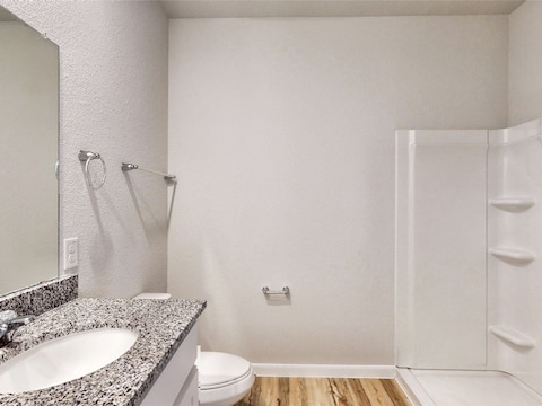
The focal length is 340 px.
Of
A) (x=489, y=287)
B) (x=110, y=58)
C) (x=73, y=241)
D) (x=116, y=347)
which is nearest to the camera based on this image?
(x=116, y=347)

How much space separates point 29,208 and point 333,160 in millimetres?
1758

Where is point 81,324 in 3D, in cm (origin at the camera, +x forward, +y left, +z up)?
(103, 57, -36)

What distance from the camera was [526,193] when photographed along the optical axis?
6.97 ft

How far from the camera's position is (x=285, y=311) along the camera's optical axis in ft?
7.76

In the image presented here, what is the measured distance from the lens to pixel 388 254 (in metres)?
2.35

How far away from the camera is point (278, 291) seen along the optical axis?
2.36 m

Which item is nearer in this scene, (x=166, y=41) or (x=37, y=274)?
(x=37, y=274)

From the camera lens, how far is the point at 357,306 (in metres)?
2.35

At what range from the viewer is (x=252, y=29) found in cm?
236

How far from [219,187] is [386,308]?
4.67 ft

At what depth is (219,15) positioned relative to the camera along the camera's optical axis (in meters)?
2.33

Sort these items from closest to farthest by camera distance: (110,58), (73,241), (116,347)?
(116,347) < (73,241) < (110,58)

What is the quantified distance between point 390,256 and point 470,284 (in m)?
0.56

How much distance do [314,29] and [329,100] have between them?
50 cm

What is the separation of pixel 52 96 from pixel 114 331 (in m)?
0.84

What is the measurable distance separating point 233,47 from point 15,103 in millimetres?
1584

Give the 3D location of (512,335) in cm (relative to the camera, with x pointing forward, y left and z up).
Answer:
(216, -153, -84)

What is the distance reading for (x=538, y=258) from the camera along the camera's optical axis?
2.02 m

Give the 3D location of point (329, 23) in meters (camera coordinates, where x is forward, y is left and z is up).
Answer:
(2.35, -0.40, 1.24)

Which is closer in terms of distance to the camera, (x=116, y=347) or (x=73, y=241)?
(x=116, y=347)

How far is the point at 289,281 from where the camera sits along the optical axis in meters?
2.37

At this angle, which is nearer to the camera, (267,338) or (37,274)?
(37,274)
